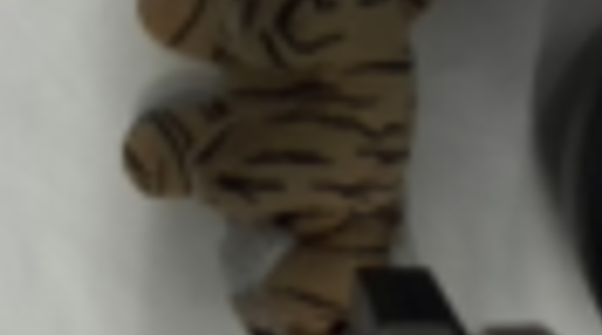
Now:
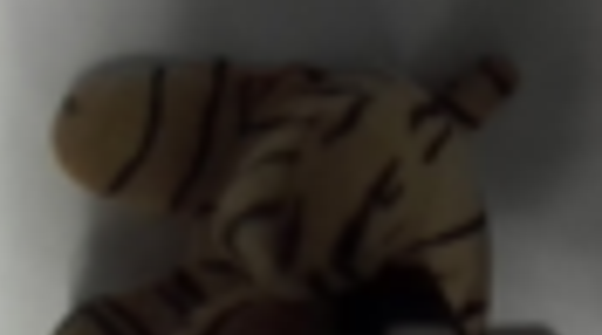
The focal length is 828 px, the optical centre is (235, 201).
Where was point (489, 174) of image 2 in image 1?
[433, 41]
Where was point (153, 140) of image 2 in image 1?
[203, 3]
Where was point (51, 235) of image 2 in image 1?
[130, 75]
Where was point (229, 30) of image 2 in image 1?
out of view
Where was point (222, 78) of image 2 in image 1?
out of view
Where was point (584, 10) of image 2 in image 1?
out of view
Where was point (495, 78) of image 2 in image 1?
out of view
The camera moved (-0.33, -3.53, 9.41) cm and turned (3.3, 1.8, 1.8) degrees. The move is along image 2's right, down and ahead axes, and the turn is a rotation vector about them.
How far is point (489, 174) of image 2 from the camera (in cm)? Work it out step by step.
In image 1: (433, 41)
Lens distortion: small
Without the rotation = (433, 41) rotated by (-3.3, -1.8, -1.8) degrees = (400, 85)
Parallax in x = 400 - 489 = -89 px
Pixels from centre = 400 - 235 = 165 px
Depth = (focal length × move right - pixels from centre × move ahead) / parallax = (828 × (-0.33) - 165 × 9.41) / (-89) = (-273.24 - 1552.65) / (-89) = -1825.89 / (-89) = 20.5 cm
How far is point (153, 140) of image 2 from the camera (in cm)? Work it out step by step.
In image 1: (203, 3)
Lens distortion: small
Without the rotation = (203, 3) rotated by (-3.3, -1.8, -1.8) degrees = (172, 54)
Parallax in y = 54 - 140 = -86 px
Pixels from centre = 54 - 201 = -147 px
Depth = (focal length × move down - pixels from centre × move ahead) / parallax = (828 × (-3.53) - (-147) × 9.41) / (-86) = (-2922.84 - (-1383.27)) / (-86) = -1539.57 / (-86) = 17.9 cm
